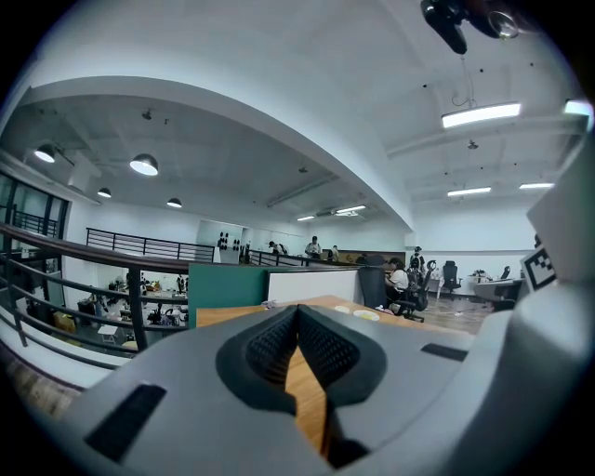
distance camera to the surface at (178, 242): 14.2 ft.
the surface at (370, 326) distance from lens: 0.2 ft.
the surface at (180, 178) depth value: 12.7 ft.
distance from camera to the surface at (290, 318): 0.3 ft.
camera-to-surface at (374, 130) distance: 7.3 ft.
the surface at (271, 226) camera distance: 18.6 ft.
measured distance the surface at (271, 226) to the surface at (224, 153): 10.7 ft.
